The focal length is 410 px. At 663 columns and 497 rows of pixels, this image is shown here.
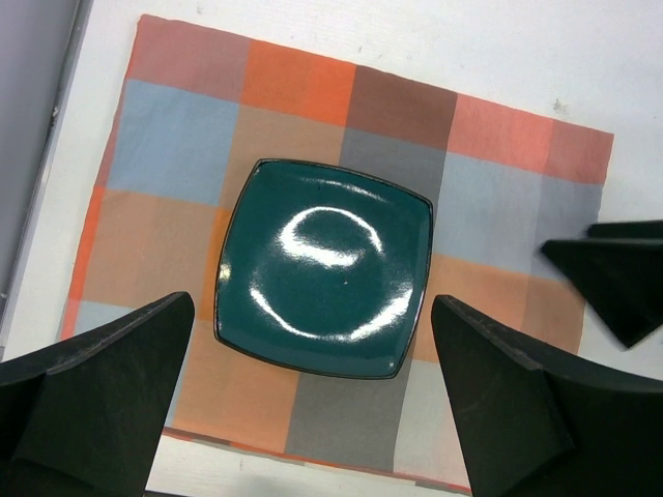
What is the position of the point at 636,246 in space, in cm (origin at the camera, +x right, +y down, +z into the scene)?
(17.7, -0.5, 22.8)

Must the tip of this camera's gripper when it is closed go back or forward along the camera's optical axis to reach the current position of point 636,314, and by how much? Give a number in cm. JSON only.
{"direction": "forward", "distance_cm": 8.6}

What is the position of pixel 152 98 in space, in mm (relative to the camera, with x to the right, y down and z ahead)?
(-163, -146, 376)

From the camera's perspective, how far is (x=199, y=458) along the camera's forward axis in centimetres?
36.3

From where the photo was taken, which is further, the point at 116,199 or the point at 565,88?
the point at 565,88

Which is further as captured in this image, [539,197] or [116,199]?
[539,197]

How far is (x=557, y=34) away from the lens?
1.389 ft

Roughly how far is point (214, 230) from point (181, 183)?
0.175 ft

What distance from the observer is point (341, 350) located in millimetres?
356

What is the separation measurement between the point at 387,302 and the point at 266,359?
4.66 inches

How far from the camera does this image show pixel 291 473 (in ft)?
1.207

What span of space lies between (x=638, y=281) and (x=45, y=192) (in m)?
0.469

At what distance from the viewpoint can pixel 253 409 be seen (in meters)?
0.363

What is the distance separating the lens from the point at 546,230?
40.1 cm

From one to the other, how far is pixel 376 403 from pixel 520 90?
346mm

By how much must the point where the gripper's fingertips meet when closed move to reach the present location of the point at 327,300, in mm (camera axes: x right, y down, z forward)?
(6, 24, 211)

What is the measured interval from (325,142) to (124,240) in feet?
0.679

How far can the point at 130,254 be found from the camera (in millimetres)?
365

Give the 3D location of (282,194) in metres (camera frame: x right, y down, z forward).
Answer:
(-0.040, -0.055, 0.364)

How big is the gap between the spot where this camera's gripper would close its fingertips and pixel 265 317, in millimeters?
211

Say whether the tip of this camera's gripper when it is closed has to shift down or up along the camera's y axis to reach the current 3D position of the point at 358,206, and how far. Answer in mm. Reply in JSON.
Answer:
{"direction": "up", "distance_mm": 61}

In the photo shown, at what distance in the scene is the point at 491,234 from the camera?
0.396 metres

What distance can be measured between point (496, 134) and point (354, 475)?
35.7cm

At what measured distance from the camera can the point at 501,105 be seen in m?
0.407

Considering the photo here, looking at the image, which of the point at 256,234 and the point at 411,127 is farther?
the point at 411,127
